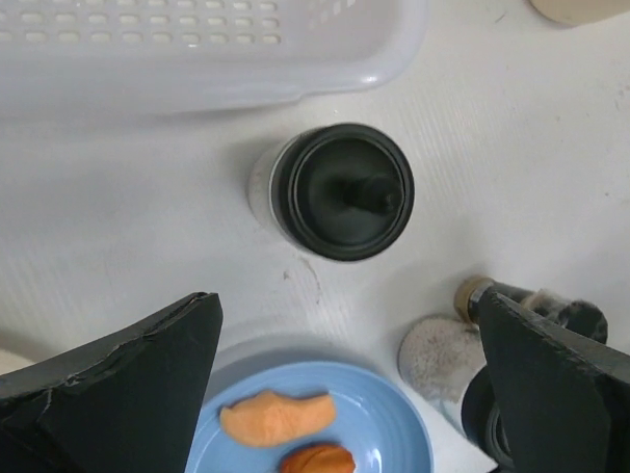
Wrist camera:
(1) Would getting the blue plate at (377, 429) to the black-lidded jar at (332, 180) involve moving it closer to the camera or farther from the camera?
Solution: closer
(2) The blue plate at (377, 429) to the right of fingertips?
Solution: yes
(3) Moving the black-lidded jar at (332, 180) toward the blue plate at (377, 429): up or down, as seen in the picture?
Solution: down
